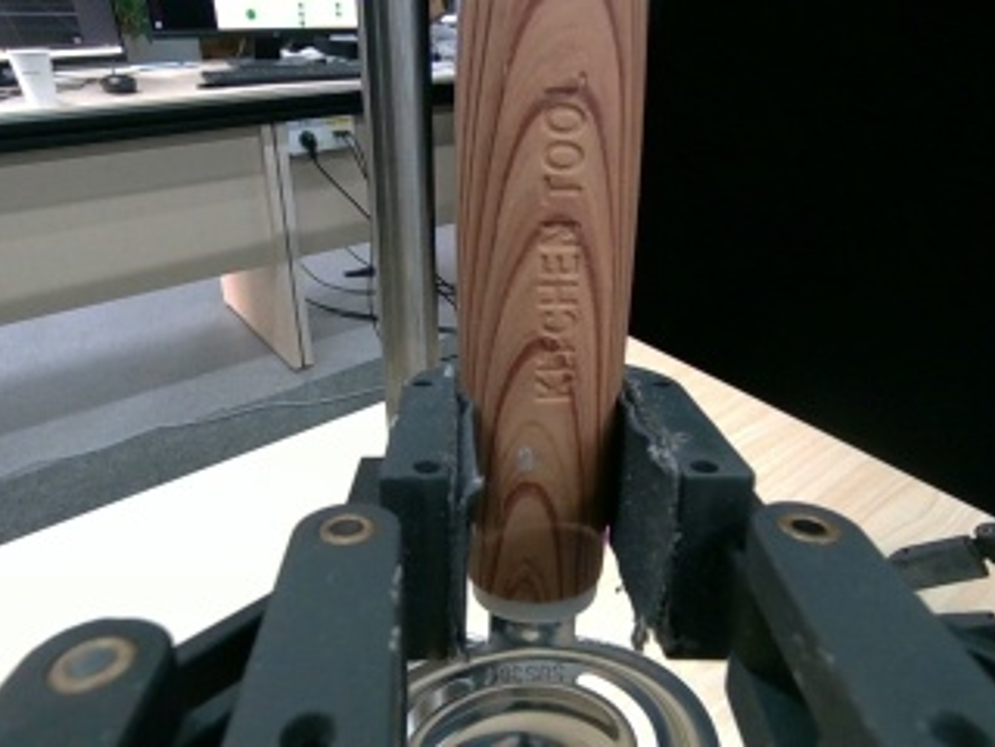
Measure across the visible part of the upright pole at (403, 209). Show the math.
Physical size ≈ 1.7 cm
Edges: (375, 211), (434, 208)
Size in the image = √((434 − 375)² + (211 − 208)²) = 59 px
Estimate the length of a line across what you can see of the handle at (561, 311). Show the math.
Physical size ≈ 2.3 cm
Edges: (458, 311), (626, 311)
Size in the image = 626 − 458 = 168 px
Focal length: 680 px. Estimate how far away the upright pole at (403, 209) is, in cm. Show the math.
Depth = focal length × physical size ÷ size in the image = 680 × 1.7 ÷ 59 = 19.6 cm
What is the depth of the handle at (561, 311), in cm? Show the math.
Depth = focal length × physical size ÷ size in the image = 680 × 2.3 ÷ 168 = 9.3 cm
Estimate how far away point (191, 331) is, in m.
2.20
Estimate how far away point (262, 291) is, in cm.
201.8
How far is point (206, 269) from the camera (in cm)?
167.2
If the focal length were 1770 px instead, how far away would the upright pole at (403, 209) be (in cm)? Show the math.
Depth = focal length × physical size ÷ size in the image = 1770 × 1.7 ÷ 59 = 51.0 cm
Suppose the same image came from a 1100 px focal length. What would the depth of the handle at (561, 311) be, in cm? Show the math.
Depth = focal length × physical size ÷ size in the image = 1100 × 2.3 ÷ 168 = 15.1 cm
